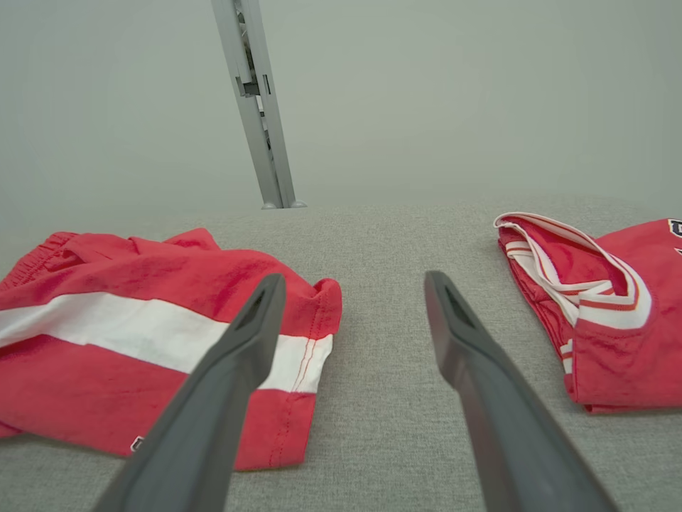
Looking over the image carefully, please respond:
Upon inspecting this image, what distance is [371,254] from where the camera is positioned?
0.345 m

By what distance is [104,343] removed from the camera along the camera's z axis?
215 mm

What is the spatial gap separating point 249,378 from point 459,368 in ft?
0.158

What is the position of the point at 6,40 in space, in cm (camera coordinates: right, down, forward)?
(-67.1, -43.2, 65.7)

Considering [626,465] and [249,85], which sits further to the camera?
[249,85]

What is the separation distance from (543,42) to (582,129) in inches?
7.53

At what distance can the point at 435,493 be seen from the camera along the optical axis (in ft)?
0.575

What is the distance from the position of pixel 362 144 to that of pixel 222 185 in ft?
1.094

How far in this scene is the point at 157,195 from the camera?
2.701 ft

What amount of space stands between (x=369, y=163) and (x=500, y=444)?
0.721m

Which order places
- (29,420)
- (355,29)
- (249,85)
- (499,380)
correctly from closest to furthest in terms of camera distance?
1. (499,380)
2. (29,420)
3. (355,29)
4. (249,85)

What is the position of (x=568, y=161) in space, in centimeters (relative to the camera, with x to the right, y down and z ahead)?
(47.1, -19.5, 71.6)

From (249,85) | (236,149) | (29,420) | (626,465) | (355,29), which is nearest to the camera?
(626,465)

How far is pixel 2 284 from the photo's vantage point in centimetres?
25.2

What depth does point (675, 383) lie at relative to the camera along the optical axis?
18.4 centimetres

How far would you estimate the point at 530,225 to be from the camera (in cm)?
31.0

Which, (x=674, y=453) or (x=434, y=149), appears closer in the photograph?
(x=674, y=453)

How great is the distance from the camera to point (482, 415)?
69mm

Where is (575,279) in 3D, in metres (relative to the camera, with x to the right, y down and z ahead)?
(0.175, 0.018, 0.259)

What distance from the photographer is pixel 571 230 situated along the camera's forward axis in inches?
11.22

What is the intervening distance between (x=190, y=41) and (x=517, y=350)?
0.737 meters

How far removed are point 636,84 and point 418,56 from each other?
0.416m
